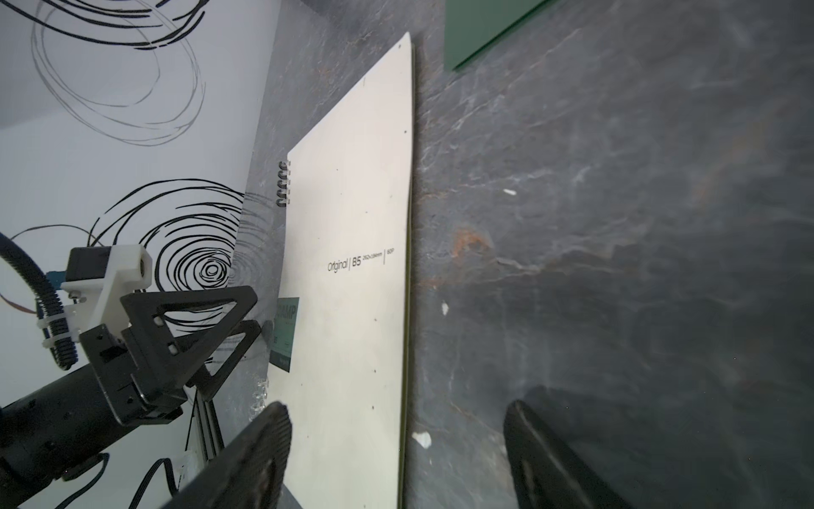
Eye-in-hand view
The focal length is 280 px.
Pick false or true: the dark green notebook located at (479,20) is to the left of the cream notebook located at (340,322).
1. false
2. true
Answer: 1. false
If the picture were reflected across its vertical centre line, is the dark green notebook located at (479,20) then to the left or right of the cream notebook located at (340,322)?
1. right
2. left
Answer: 2. left
